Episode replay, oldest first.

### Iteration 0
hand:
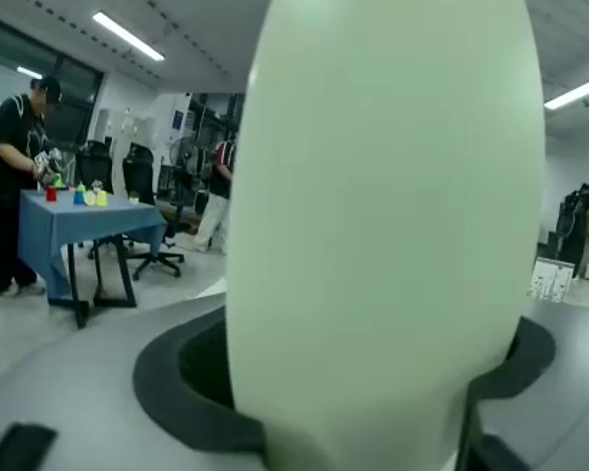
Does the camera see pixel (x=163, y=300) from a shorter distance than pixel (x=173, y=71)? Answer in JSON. {"result": true}
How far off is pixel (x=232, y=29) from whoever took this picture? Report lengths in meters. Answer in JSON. {"result_m": 2.02}
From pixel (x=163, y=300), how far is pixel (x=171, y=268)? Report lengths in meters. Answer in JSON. {"result_m": 0.61}

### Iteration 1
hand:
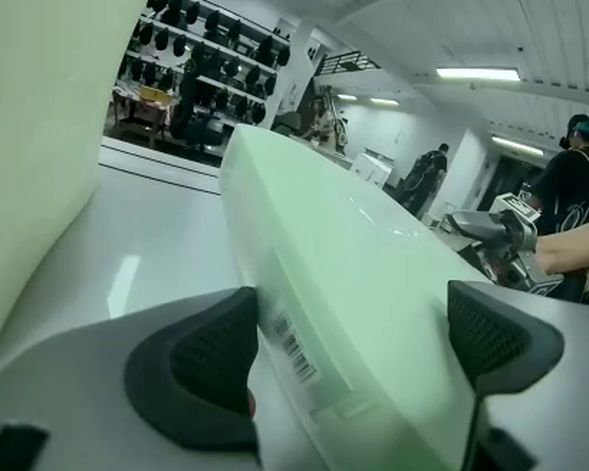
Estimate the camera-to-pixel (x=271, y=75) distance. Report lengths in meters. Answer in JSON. {"result_m": 2.32}
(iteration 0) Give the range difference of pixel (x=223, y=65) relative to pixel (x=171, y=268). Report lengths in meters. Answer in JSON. {"result_m": 0.74}
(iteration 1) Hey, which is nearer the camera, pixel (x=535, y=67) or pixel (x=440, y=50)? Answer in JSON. {"result": "pixel (x=535, y=67)"}
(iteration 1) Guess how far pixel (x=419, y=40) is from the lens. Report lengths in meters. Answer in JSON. {"result_m": 2.01}
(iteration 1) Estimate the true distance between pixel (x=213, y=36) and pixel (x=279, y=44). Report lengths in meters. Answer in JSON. {"result_m": 0.84}
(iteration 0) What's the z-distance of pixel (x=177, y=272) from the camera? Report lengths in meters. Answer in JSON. {"result_m": 2.12}
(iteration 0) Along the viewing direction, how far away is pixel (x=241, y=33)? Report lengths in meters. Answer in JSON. {"result_m": 2.10}
